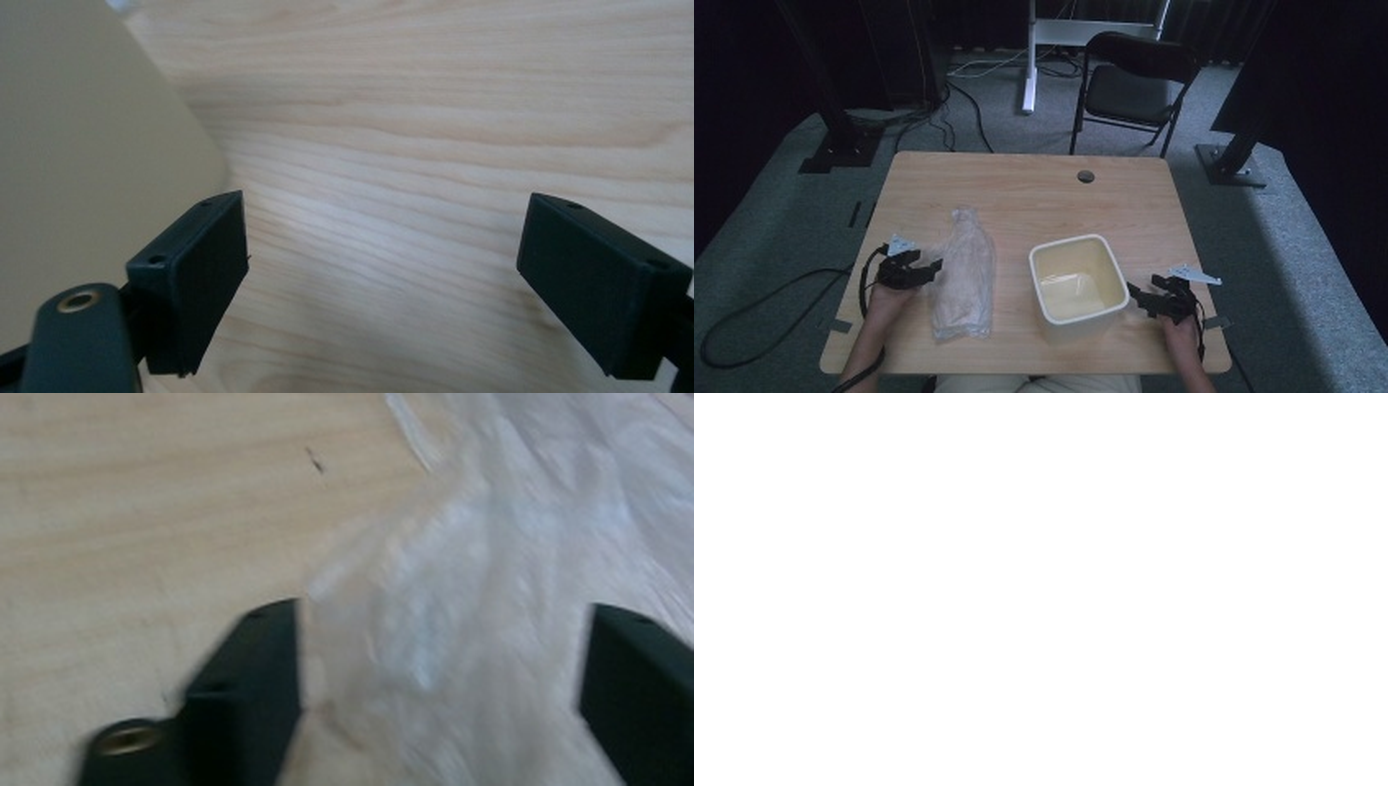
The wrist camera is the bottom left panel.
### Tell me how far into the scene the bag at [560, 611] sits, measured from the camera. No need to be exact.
The bag at [560, 611] sits about 0.13 m away.

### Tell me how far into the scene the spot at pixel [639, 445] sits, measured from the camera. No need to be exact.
The spot at pixel [639, 445] sits about 0.17 m away.

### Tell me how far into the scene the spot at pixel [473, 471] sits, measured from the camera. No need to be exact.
The spot at pixel [473, 471] sits about 0.16 m away.

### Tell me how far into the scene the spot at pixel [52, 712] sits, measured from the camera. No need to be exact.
The spot at pixel [52, 712] sits about 0.12 m away.

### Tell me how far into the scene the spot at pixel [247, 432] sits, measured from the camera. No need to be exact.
The spot at pixel [247, 432] sits about 0.17 m away.

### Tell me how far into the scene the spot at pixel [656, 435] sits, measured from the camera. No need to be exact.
The spot at pixel [656, 435] sits about 0.17 m away.

